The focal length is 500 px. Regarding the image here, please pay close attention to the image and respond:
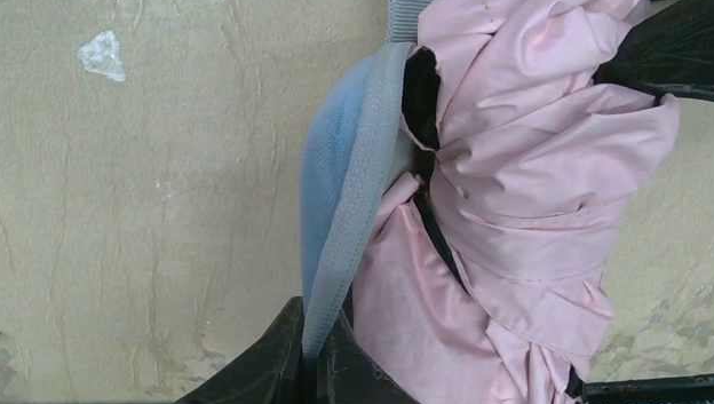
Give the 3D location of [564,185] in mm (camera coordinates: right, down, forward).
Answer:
(58, -4, 140)

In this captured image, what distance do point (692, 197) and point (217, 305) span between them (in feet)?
0.703

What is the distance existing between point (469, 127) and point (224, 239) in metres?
0.119

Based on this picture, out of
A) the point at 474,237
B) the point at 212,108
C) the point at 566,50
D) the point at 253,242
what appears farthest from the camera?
the point at 253,242

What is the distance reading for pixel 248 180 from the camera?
0.661ft

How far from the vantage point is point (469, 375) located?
157 millimetres

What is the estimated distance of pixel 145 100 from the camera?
7.35 inches

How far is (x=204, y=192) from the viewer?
0.666ft

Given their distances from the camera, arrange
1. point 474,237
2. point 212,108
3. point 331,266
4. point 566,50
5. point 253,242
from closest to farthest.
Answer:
point 331,266
point 566,50
point 474,237
point 212,108
point 253,242

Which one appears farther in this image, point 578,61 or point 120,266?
point 120,266

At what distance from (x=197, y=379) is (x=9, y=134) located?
140 millimetres

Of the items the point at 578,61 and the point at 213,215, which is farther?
the point at 213,215

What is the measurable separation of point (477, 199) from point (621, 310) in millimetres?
137

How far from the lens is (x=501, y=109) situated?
136 mm

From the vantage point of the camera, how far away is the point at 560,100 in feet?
0.445

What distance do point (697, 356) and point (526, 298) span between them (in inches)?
6.24

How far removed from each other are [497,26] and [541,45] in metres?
0.013

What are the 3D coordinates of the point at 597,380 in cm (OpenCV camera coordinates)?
(12.5, 9.3, 25.5)

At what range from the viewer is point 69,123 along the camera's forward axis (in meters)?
0.189

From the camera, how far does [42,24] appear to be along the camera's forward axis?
0.174m

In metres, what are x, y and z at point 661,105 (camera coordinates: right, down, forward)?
(0.084, -0.026, 0.139)

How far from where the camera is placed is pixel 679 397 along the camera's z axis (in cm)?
25.9

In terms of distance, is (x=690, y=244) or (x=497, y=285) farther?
(x=690, y=244)
